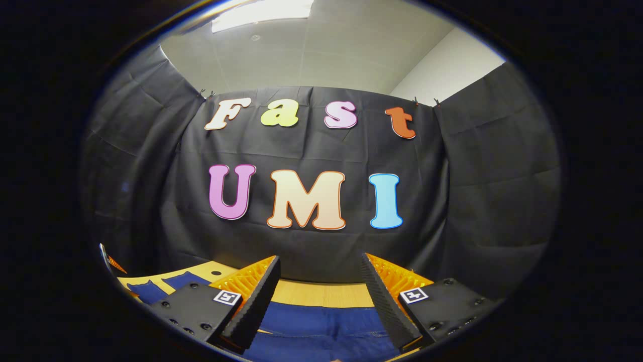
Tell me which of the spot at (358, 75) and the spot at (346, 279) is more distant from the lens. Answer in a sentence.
Ranking the spot at (358, 75) and the spot at (346, 279) by depth, the farther comes out as the spot at (358, 75).
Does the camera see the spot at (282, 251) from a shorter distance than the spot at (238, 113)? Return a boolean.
true
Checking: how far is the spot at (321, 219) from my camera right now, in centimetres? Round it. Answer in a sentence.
From the lens, the spot at (321, 219) is about 76 cm away.
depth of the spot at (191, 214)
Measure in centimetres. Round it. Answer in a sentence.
The spot at (191, 214) has a depth from the camera of 76 cm.
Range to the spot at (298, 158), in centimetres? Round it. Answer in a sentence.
From the lens, the spot at (298, 158) is about 86 cm away.
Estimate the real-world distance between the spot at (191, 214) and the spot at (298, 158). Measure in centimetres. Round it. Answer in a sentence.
The straight-line distance between the spot at (191, 214) and the spot at (298, 158) is 81 cm.
